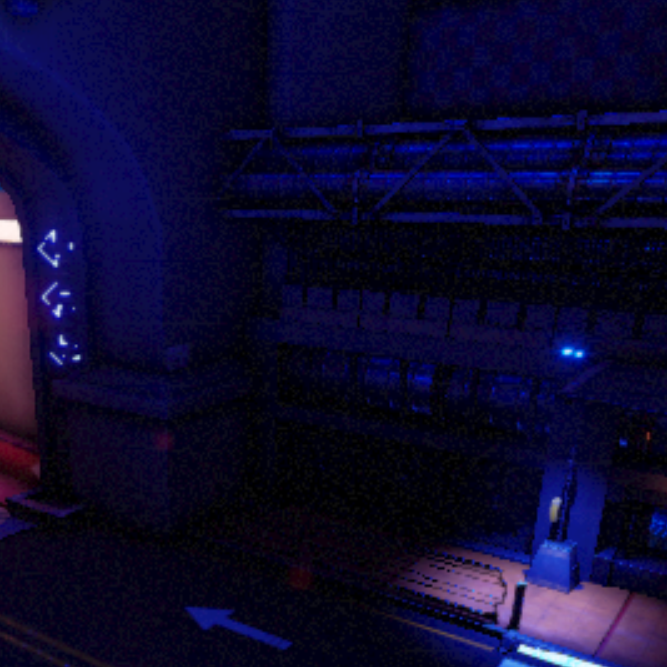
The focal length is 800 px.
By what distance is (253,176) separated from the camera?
2235 cm

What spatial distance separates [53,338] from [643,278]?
15.9m

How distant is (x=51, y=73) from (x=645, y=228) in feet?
43.1

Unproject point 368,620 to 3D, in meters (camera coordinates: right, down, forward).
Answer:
(0.80, 6.72, 17.96)

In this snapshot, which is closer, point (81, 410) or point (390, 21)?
point (81, 410)

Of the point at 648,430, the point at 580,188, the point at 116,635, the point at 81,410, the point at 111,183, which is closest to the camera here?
the point at 116,635

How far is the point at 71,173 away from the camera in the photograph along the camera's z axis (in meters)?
21.3

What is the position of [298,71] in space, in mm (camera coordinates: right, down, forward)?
(-1186, -6867, 23930)

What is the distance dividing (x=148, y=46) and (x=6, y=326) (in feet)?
34.7

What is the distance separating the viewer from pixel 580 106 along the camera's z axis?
75.2 feet

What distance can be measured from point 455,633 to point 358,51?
15962 millimetres

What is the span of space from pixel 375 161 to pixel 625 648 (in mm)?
12813

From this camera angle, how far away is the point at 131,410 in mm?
21281

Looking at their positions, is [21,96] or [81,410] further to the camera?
[81,410]

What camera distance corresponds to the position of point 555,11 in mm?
23045

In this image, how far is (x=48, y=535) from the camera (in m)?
21.5

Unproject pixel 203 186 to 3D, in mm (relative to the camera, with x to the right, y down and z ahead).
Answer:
(-3612, -3725, 22286)

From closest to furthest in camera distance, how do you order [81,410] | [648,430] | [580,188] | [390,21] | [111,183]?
[580,188]
[648,430]
[111,183]
[81,410]
[390,21]

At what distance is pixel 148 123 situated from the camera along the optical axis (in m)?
20.2

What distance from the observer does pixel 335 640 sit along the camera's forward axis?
55.6 ft

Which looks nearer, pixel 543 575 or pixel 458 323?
pixel 543 575

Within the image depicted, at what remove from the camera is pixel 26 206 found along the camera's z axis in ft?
74.6

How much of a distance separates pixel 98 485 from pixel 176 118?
1025 centimetres
